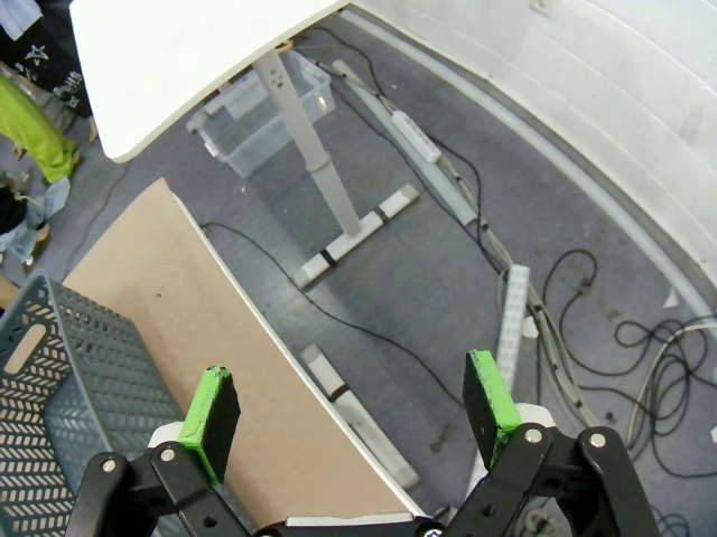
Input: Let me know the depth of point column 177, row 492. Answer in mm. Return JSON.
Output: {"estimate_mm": 78}
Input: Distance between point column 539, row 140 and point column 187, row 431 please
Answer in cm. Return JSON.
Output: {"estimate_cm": 150.6}
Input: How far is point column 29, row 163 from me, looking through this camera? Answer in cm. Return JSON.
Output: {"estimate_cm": 210.4}
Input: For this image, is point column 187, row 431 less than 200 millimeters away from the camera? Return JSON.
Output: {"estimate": true}
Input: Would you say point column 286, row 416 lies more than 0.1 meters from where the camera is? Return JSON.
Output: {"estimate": true}
